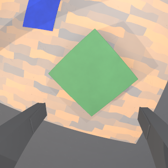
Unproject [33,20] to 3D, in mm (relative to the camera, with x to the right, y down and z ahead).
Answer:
(-154, -184, 363)

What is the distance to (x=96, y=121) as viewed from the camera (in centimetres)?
44.4

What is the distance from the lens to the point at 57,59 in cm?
39.4

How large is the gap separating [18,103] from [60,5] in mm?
354

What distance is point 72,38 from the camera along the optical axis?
0.370 metres

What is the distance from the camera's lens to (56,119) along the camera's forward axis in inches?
18.06

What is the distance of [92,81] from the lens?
332 millimetres

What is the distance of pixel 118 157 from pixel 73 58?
157.1 centimetres

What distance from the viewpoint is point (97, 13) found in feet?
1.120

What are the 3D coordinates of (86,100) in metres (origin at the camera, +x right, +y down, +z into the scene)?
(0.006, 0.042, 0.349)

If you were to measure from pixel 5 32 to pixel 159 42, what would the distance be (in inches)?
18.87

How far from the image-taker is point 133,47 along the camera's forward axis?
35.8cm

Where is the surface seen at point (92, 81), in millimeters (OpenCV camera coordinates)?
(21, -6, 332)

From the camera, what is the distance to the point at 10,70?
423 millimetres

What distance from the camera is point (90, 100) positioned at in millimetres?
347
